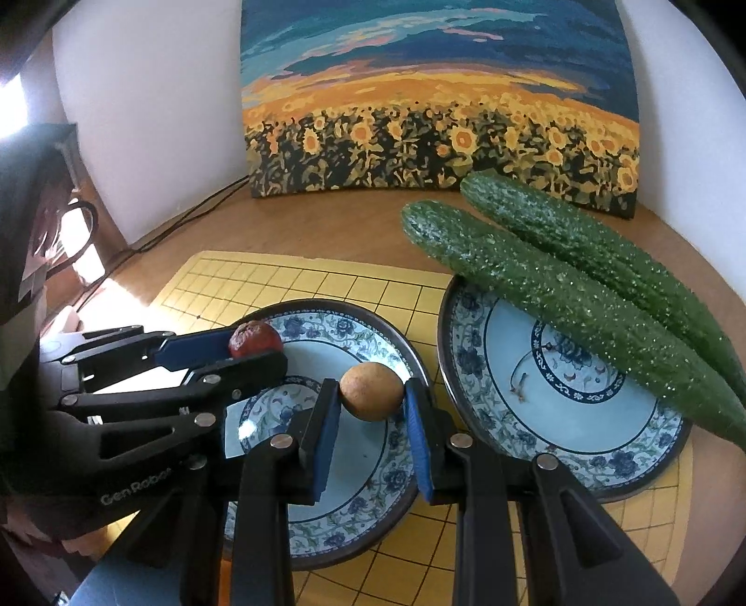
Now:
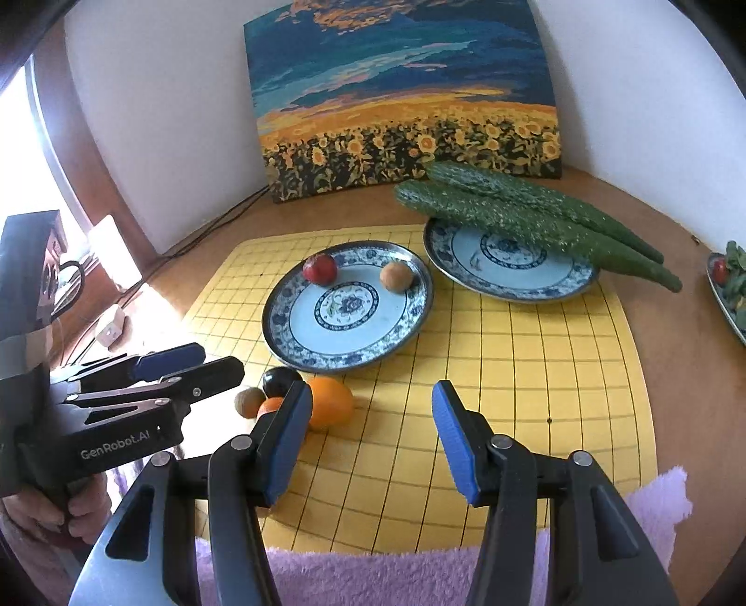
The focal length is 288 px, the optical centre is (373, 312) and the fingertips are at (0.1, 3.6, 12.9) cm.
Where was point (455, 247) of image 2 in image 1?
[490, 342]
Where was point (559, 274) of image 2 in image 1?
[638, 418]
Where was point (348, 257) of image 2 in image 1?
[308, 324]
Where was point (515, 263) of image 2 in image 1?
[581, 389]
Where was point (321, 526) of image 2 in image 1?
out of view
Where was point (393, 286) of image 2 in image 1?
[365, 410]
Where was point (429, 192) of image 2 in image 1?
[461, 231]
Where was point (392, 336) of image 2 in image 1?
[345, 517]
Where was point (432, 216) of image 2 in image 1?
[461, 275]
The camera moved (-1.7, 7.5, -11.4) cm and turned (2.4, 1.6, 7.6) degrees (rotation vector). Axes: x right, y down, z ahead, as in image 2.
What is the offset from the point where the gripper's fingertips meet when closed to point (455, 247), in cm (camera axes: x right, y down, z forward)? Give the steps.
Match in image 1: (490, 342)
Lens distortion: small
With the camera's turn undone = (490, 342) rotated by (-2.4, -1.6, -7.6) degrees = (485, 339)
Parallax in y = 339 - 247 = 92 px
Pixels from centre = 339 - 312 = 27 px
Depth = (focal length × move down - pixels from centre × move ahead) / parallax = (288 × 7.5 - 27 × (-11.4)) / 92 = (2160 - (-307.8)) / 92 = 2467.8 / 92 = 26.8 cm
Right of the camera ≈ 8.0 cm
Down from the camera ≈ -6.4 cm
Offset = (right, down, depth) - fingertips = (8.0, -6.4, 26.8) - (0.1, 3.6, 12.9) = (7.9, -10.0, 13.9) cm
Between the fingers? no
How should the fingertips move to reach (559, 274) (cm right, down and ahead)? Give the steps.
Match in image 1: (638, 418)
Lens distortion: too large to triangulate
Depth ≈ 21.0 cm
Right of the camera ≈ 16.1 cm
Down from the camera ≈ -3.3 cm
Offset = (right, down, depth) - fingertips = (16.1, -3.3, 21.0) - (0.1, 3.6, 12.9) = (16.0, -6.9, 8.1) cm
Between the fingers? no
